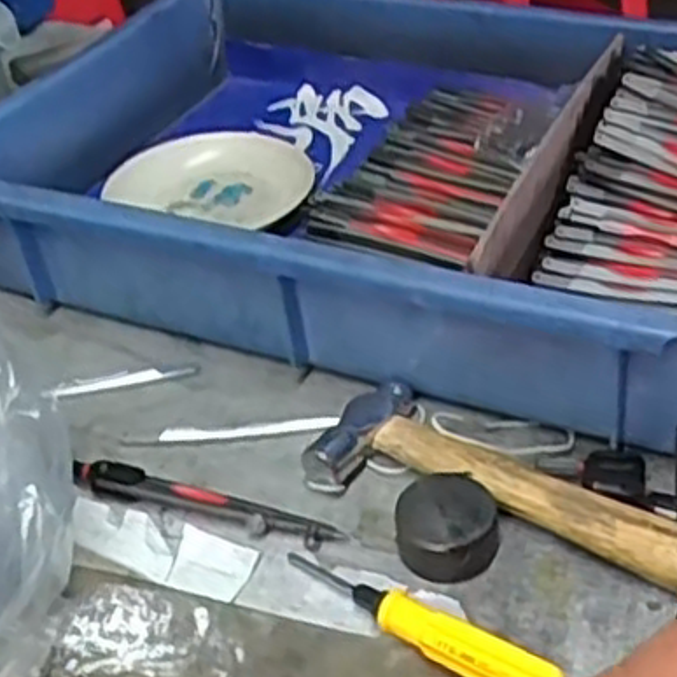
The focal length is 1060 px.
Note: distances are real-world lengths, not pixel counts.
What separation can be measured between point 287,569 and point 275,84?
41.6 cm

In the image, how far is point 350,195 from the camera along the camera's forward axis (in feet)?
1.878

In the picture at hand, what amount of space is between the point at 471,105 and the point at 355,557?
33.4 centimetres

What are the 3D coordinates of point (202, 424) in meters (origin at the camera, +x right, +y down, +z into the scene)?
(-0.061, 0.038, 0.485)

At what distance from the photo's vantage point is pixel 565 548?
0.406m

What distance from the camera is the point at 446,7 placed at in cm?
65.3

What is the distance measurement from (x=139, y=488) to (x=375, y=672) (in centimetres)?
12.9

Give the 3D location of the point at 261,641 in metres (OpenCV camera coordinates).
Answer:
(-0.027, 0.107, 0.385)

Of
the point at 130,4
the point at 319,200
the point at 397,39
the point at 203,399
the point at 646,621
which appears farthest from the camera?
the point at 130,4

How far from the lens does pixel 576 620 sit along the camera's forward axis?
38.3 cm

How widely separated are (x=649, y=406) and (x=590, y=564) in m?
0.067

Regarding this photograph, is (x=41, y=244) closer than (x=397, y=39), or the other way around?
(x=41, y=244)

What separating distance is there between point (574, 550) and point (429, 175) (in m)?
0.253

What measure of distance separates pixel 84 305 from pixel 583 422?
260 millimetres

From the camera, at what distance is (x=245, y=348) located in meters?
0.516

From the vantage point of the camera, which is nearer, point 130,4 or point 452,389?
point 452,389

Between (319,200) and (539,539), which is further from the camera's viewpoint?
(319,200)

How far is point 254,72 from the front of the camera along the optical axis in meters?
0.737

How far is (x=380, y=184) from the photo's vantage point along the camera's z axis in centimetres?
58.1

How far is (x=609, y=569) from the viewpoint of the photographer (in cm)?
39.6

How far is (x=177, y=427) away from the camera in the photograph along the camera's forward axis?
1.581ft

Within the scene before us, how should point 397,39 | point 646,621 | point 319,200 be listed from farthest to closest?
point 397,39, point 319,200, point 646,621

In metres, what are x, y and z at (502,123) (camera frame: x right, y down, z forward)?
(0.094, -0.123, 0.593)
